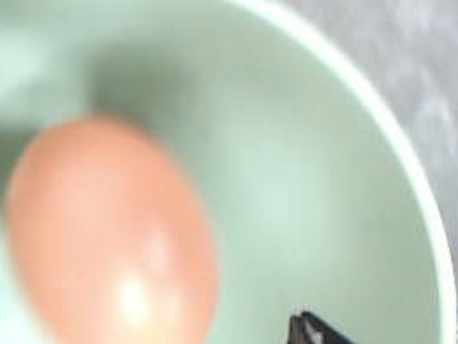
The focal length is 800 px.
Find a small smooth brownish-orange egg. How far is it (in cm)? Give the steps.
Position in the image: (113, 254)
Endpoints: (28, 294), (202, 207)
Size in the image = sqrt((202 - 28)^2 + (294 - 207)^2) = 195 px
Physical size: about 4.3 cm
Depth = focal length * physical size / size in the image = 800 * 4.3 / 195 = 17.6 cm
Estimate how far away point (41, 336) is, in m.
0.199
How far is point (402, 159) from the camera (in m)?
0.152
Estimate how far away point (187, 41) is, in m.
0.167
